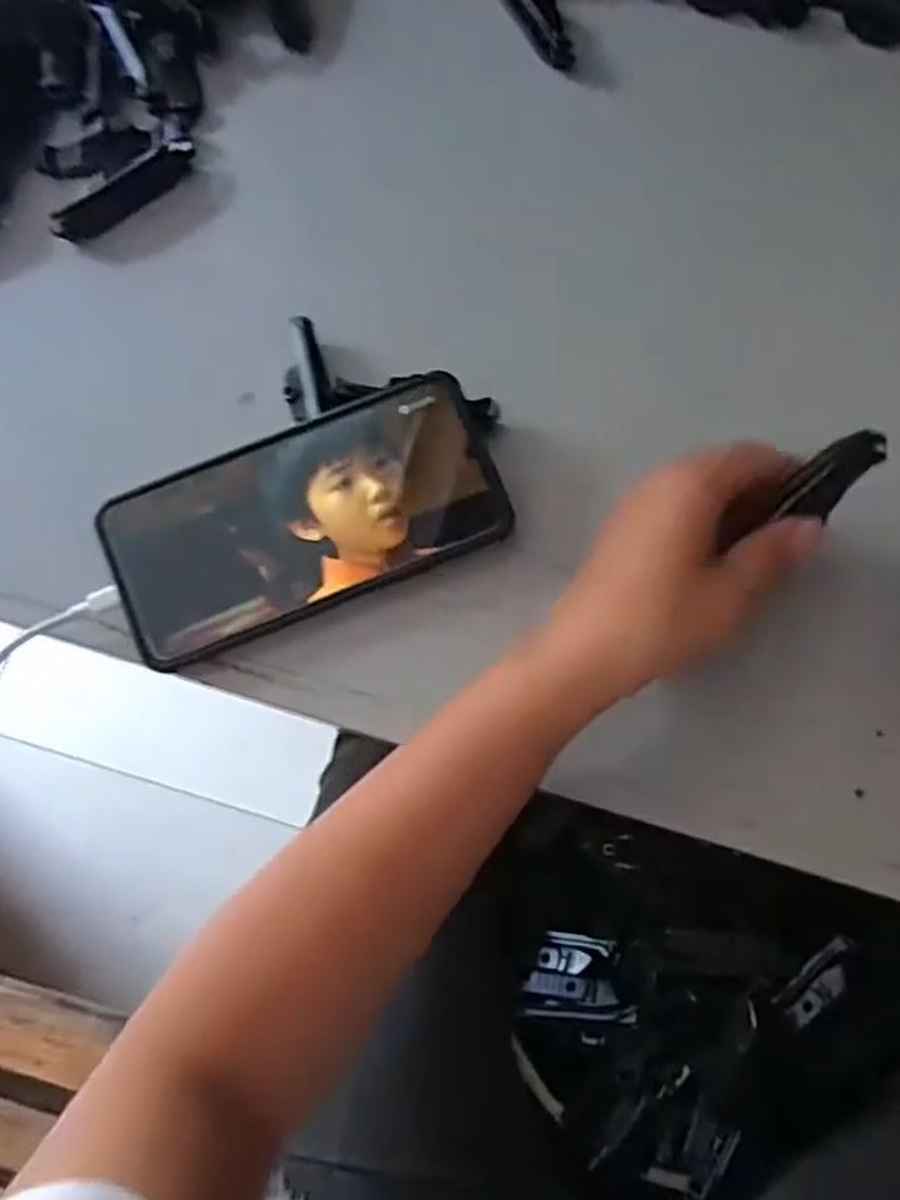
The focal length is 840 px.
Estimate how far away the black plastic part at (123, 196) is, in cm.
44.4
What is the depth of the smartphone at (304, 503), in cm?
37.1
